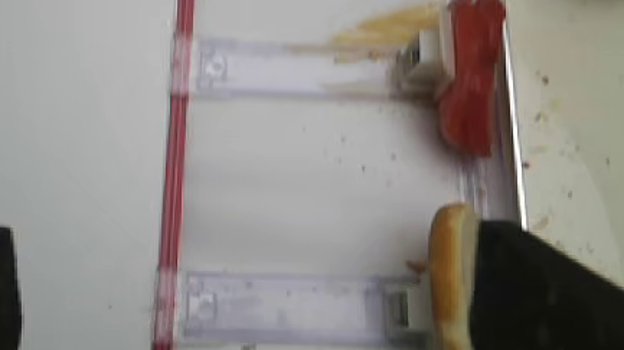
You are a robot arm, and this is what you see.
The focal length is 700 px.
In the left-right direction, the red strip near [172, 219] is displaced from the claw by 4 cm to the left.
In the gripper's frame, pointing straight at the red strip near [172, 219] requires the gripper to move down.
